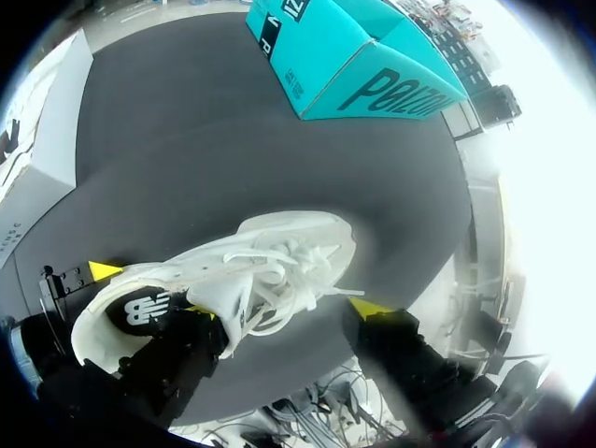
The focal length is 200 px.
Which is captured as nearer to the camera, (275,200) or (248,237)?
(248,237)

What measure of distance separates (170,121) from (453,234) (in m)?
0.653

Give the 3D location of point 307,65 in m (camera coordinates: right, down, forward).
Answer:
(0.013, -0.186, 0.176)

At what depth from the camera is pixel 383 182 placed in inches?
11.93

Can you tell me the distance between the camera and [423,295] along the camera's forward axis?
1559mm

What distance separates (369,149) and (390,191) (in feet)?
0.259

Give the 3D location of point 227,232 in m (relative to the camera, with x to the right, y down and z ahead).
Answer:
(-0.076, 0.009, 0.204)

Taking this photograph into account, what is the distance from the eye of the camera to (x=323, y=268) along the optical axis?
172 mm

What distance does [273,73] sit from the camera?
0.774ft

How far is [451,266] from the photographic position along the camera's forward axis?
183.2 cm

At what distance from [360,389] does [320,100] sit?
126.5 cm

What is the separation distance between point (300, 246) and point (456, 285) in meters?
2.877

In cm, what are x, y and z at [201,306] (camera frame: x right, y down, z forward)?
(-4.7, 4.0, 8.2)

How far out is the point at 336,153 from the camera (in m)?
0.268

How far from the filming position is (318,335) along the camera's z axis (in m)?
0.241

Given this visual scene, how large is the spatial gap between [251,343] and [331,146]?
283 mm

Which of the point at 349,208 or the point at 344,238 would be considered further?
the point at 349,208

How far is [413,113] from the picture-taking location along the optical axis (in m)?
0.333

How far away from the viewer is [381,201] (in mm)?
298

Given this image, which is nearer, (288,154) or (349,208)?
(288,154)

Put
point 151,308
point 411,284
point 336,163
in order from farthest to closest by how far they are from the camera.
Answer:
point 411,284 > point 336,163 > point 151,308

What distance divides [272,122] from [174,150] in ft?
0.419

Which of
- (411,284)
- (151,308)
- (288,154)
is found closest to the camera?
(151,308)
